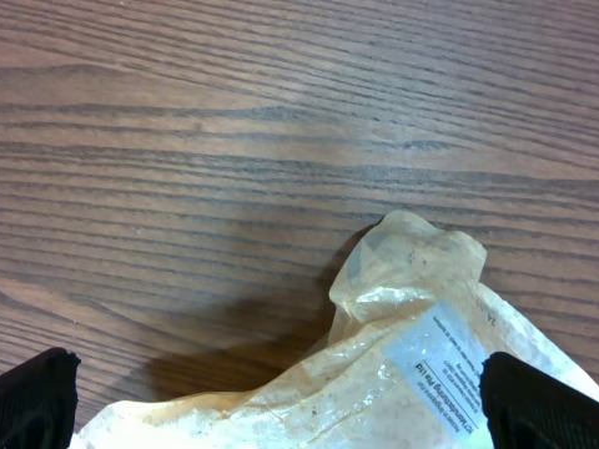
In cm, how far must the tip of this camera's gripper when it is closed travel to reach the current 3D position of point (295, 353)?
11.9

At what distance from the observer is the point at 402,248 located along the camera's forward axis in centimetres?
17.0

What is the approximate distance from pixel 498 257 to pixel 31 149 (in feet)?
0.79

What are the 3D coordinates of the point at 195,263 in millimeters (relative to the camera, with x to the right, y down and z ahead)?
(-53, 20, 206)

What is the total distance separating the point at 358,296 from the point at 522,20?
0.14m

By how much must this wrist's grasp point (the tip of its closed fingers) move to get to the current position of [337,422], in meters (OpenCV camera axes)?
(0.017, 0.040, 0.058)

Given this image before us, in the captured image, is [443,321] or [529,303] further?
[529,303]

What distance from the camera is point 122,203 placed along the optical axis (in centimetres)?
20.4

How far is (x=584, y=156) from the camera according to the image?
0.19 m

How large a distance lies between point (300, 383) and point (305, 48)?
0.15 meters

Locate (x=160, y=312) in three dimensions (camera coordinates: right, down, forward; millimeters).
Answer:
(-73, 46, 211)

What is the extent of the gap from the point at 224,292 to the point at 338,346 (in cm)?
7.7

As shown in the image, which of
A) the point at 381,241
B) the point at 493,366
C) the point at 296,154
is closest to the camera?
the point at 493,366

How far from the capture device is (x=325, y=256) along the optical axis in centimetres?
20.2

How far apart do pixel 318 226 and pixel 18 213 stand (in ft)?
0.52

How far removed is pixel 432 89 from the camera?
7.43 inches

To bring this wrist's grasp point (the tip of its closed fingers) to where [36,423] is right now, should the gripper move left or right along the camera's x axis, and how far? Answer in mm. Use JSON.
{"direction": "left", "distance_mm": 50}

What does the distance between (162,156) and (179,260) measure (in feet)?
0.17

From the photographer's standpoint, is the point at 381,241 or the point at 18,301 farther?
the point at 18,301

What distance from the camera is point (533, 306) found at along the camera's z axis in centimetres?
20.0

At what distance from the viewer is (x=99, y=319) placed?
21.3cm

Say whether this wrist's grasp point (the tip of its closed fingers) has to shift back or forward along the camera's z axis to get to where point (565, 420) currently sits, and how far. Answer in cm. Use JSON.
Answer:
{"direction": "back", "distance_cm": 2.6}

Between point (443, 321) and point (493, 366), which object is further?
point (443, 321)

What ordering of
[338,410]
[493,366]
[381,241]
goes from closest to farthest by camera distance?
[493,366]
[338,410]
[381,241]

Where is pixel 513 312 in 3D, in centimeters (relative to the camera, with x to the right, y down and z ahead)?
(10.2, 4.2, 19.5)

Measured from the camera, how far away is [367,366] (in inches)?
5.79

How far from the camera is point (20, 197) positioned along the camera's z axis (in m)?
0.21
